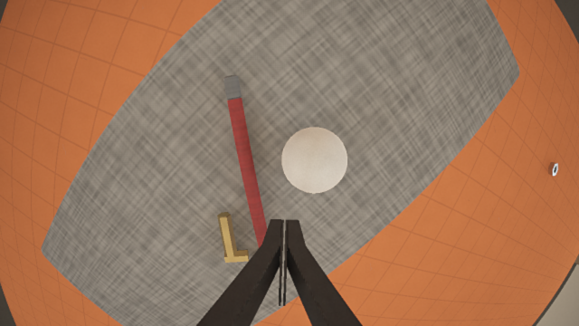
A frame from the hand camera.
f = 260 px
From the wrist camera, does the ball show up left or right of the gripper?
right
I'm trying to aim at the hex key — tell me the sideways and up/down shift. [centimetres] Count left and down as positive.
+4.1, +5.3
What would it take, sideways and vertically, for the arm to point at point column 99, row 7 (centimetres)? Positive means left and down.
+13.7, -12.1
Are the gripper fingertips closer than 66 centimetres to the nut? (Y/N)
Y
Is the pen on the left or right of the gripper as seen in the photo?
left
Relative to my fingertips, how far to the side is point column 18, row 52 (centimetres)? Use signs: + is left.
+23.8
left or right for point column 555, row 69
right
